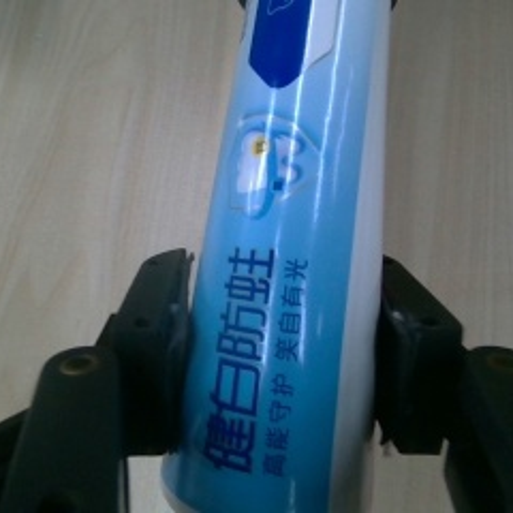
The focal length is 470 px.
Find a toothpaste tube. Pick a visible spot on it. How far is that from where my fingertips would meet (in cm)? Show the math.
Where the fingertips would meet: at (262, 287), depth: about 11.4 cm
Toothpaste tube: at (268, 456), depth: about 7.0 cm
Ahead = object depth - fingertip depth = 7.0 - 11.4 = -4.4 cm
Right of the fingertips: about -0.3 cm
Down from the fingertips: about 2.3 cm
Straight-line distance = sqrt(ahead^2 + right^2 + down^2) = sqrt((-4.4)^2 + (-0.3)^2 + 2.3^2) = 5.0 cm
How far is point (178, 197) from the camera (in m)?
0.183
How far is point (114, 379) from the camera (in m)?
0.067
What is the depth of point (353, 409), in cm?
7.3
